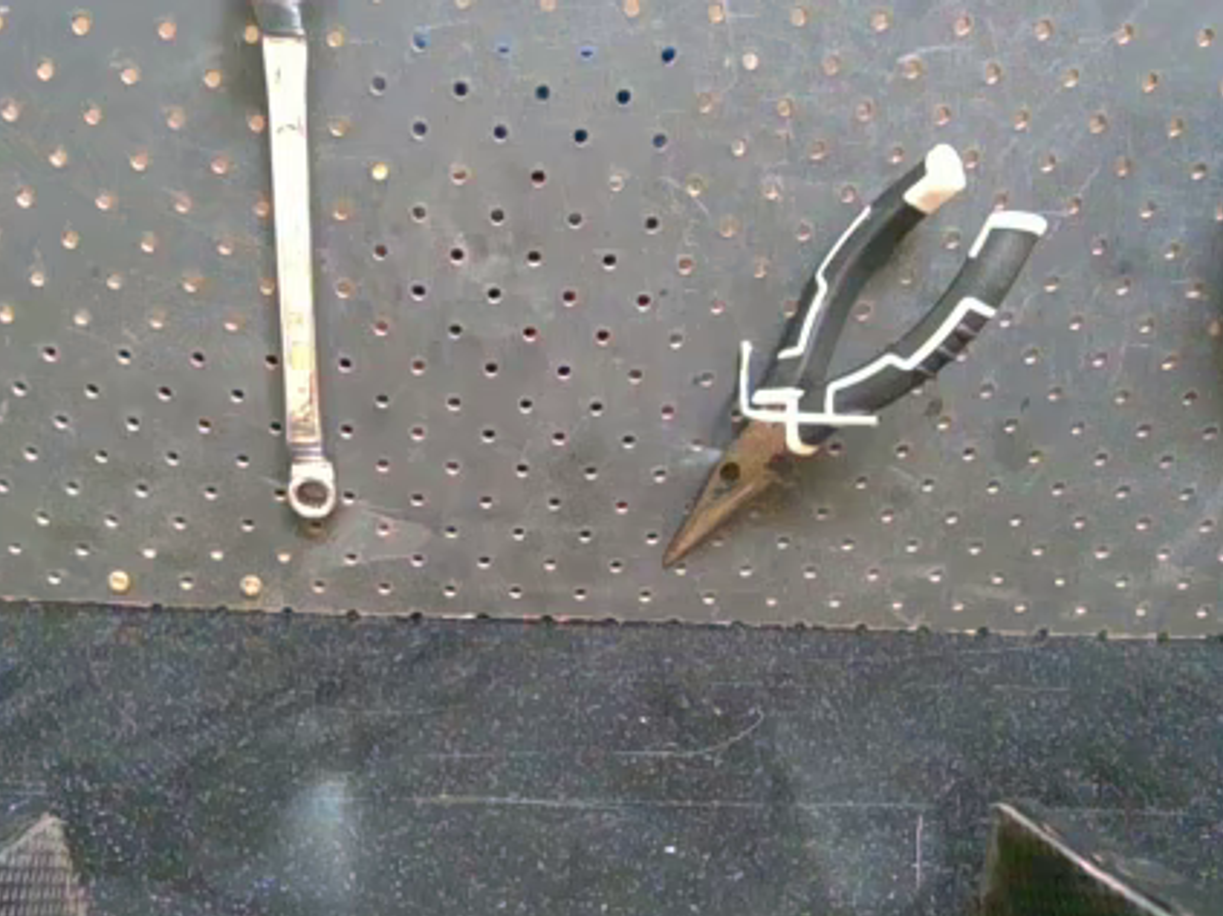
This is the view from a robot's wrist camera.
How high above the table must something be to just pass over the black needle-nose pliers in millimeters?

176

